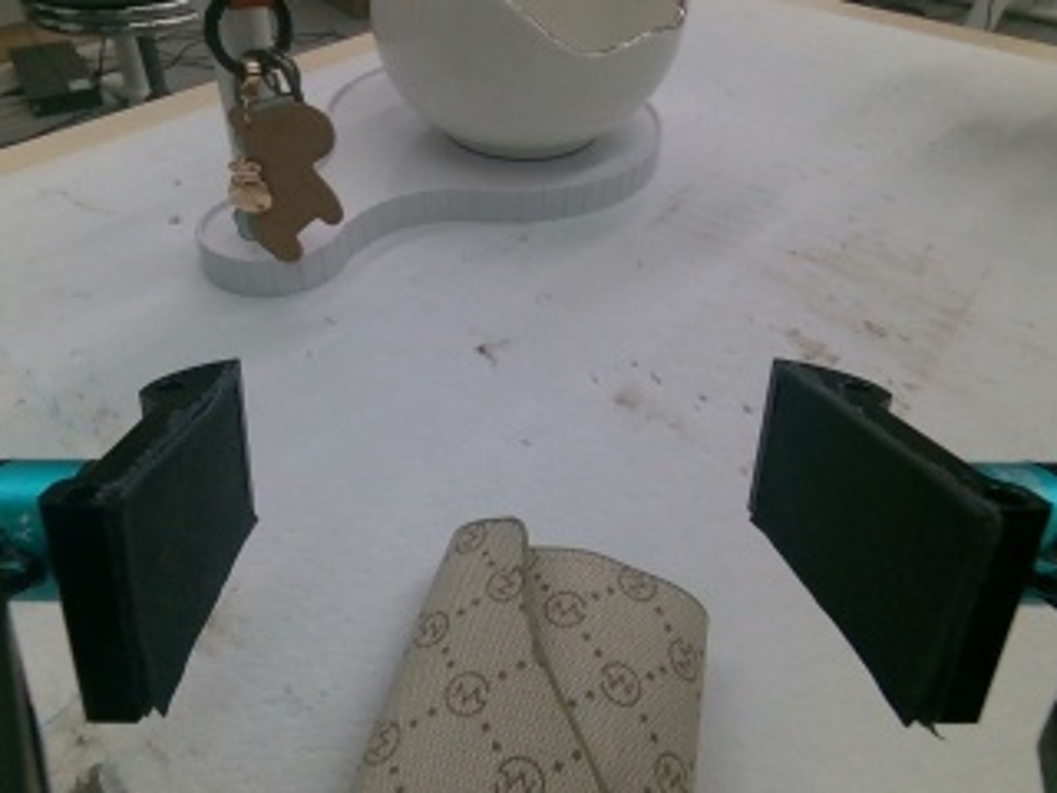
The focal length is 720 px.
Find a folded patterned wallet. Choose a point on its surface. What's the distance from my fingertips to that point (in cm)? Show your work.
Where the fingertips would meet: pixel (500, 444), depth ~ 11.4 cm
Folded patterned wallet: pixel (540, 679), depth ~ 13.3 cm
Ahead = object depth - fingertip depth = 13.3 - 11.4 = 1.9 cm
Right of the fingertips ~ 0.9 cm
Down from the fingertips ~ 4.5 cm
Straight-line distance = sqrt(ahead**2 + right**2 + down**2) = sqrt(1.9**2 + 0.9**2 + 4.5**2) = 5.0 cm
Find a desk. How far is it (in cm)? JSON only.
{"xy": [731, 332], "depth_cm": 26.1}
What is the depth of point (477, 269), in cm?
28.7
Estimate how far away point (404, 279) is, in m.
0.280
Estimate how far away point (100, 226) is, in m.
0.305
